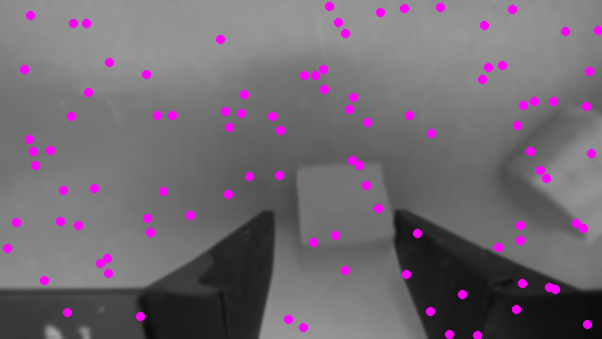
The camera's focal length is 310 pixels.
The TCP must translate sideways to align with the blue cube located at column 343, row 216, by 2 mm right.
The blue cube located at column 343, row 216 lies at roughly 92 mm from the camera.
